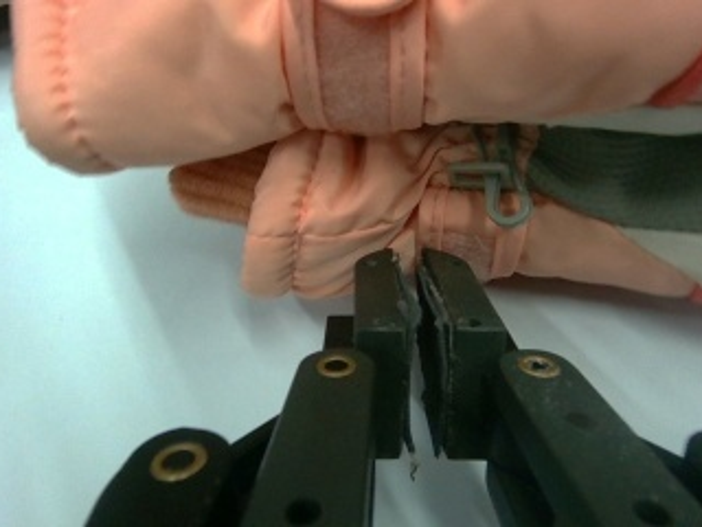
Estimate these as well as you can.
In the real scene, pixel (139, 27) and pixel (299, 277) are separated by 5 centimetres, point to point.
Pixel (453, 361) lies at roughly 8 centimetres from the camera.
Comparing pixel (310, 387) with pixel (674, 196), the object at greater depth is pixel (674, 196).
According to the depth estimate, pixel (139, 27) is 7 centimetres from the camera.
